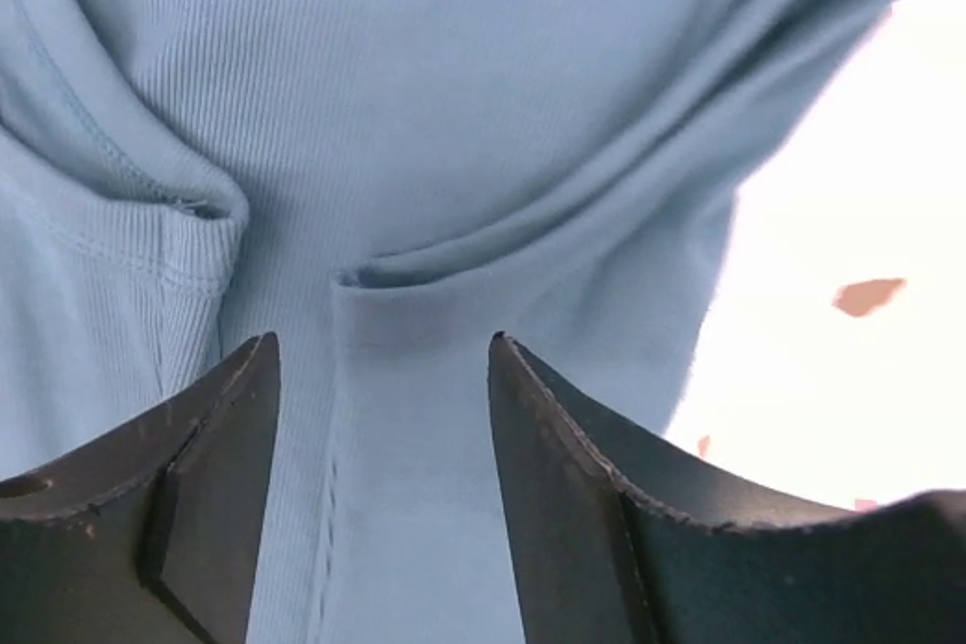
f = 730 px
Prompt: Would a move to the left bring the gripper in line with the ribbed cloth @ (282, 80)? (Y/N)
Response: Y

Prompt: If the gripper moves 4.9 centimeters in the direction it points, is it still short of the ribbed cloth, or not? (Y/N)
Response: Y

